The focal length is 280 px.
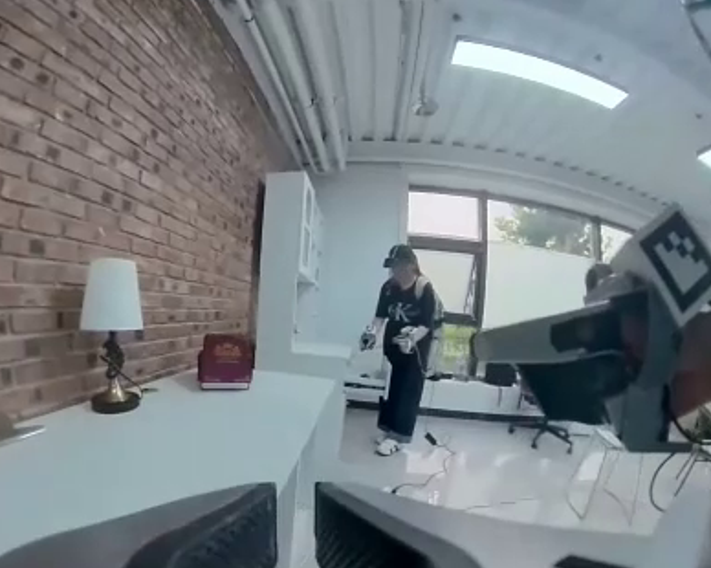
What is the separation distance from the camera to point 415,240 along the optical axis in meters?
3.277

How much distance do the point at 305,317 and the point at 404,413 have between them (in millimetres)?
1076

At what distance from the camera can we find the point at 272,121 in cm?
197.3

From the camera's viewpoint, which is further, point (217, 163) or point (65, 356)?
point (217, 163)

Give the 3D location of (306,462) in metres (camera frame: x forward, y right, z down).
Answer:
(1.027, -0.188, 0.780)

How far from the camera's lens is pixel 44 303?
0.387 meters

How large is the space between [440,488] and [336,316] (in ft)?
6.108

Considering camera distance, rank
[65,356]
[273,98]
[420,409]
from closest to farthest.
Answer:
[65,356]
[273,98]
[420,409]

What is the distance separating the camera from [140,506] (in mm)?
214

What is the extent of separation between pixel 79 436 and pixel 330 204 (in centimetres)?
295.3

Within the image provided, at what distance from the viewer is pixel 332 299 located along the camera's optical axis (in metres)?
2.878

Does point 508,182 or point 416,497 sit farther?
point 508,182

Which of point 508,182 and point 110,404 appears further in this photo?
point 508,182

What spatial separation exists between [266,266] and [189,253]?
0.653 m

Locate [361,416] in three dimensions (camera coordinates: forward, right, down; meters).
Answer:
(2.548, 0.103, 1.309)

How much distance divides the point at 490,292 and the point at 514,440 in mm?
1648

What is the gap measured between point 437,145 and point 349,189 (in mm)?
1061

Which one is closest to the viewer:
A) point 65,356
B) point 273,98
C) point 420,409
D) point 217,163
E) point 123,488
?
point 123,488

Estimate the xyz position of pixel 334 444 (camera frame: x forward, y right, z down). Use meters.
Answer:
(1.554, -0.101, 1.012)

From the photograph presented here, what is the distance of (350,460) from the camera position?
1666mm

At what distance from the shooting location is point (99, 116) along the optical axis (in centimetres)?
53.1

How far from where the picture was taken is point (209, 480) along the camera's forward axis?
1.034ft

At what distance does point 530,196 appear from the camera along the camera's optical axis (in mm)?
3217
